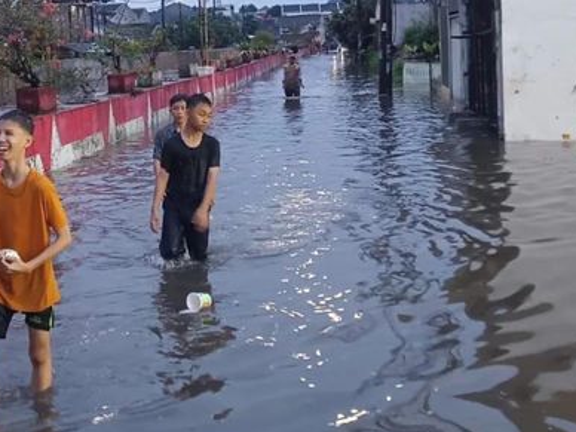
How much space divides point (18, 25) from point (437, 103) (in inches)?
595

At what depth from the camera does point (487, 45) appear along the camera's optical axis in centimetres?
2198

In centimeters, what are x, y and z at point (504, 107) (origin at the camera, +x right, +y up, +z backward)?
(368, 185, -1799)

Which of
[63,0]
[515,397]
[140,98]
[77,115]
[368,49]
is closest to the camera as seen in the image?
[515,397]

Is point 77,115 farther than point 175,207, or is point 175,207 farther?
point 77,115

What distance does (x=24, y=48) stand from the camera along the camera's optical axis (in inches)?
719

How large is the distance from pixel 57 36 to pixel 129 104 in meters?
3.61

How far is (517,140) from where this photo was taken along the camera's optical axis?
58.9ft

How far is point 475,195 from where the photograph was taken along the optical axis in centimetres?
1249

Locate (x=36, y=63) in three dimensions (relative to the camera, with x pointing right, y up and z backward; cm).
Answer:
(-446, 271, -1868)

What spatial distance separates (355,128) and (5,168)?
57.0ft

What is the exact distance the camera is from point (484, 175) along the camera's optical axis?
14156 mm

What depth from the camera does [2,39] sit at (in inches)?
717

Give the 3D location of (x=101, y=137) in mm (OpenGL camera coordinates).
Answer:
(-3449, 1457, -19523)

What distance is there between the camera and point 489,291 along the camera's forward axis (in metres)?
7.80

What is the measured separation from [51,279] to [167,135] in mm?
3728

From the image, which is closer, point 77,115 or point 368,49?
point 77,115

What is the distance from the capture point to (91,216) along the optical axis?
1188 centimetres

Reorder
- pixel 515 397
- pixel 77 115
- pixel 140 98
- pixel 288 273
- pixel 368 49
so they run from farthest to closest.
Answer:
pixel 368 49
pixel 140 98
pixel 77 115
pixel 288 273
pixel 515 397

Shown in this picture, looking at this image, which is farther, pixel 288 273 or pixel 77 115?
pixel 77 115

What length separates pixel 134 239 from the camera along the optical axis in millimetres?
10511

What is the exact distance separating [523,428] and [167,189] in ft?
14.9

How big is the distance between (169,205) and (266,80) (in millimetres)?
44969
